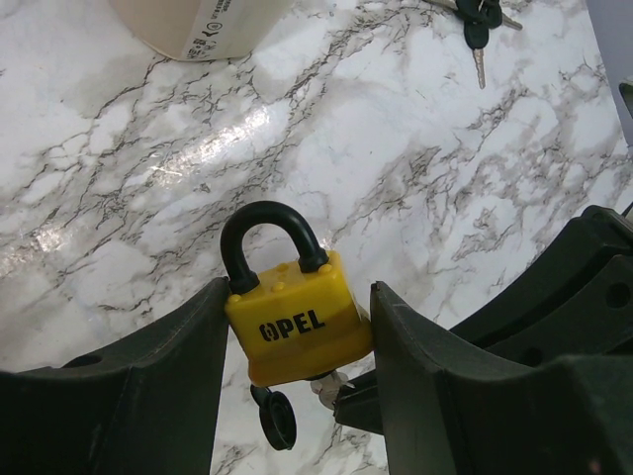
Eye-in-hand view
In this picture, how far from the camera is the spot at (280, 374)? 13.7 centimetres
In this picture, how far from the camera is the black keyhole cover at (276, 421)? 15.8 centimetres
In this picture, how far from the camera is the yellow padlock at (297, 322)? 13.1 centimetres
In this picture, how far from the camera is the spot at (552, 359)? 12.1 centimetres
In this picture, how far from the camera is the spot at (77, 93)? 21.5 centimetres
In this picture, how far from the camera is the spot at (513, 202)? 38.8 centimetres
Tell me the distance from the camera to the spot at (294, 332). 13.2 centimetres
What depth would a depth sensor at the camera report for the spot at (183, 185)? 24.2 centimetres
